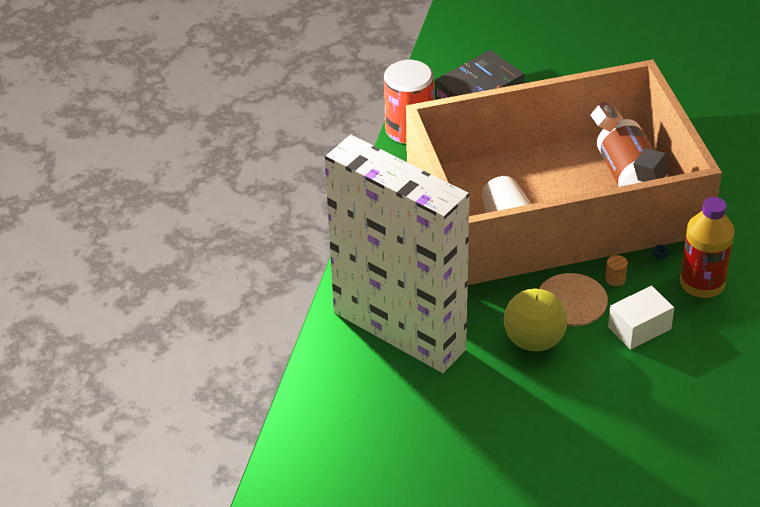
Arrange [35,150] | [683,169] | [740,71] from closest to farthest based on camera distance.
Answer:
[683,169], [740,71], [35,150]

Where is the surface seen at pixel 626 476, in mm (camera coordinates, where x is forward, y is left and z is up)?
(2136, -308, -279)

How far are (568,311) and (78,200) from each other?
1.81 metres

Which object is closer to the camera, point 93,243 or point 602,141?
point 602,141

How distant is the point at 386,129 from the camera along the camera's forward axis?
2.60 m

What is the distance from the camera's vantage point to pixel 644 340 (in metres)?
2.29

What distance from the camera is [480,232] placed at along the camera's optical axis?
2311 mm

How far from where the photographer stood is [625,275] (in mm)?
2362

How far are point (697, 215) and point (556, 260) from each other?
0.699 feet

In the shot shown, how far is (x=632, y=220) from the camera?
2.37m

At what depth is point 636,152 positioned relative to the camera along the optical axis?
245.8 centimetres

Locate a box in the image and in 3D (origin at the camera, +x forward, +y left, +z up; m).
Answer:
[398,251], at (2.163, -0.024, 0.003)

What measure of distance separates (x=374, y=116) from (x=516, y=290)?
1.74 metres

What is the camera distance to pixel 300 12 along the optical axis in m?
4.35

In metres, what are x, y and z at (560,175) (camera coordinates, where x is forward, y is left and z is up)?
(2.530, -0.268, 0.116)

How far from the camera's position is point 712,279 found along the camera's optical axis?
232.5cm

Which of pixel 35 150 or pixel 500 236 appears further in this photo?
pixel 35 150

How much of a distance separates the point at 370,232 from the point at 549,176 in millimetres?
447

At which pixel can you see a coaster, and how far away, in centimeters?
(578,297), 235.1 centimeters
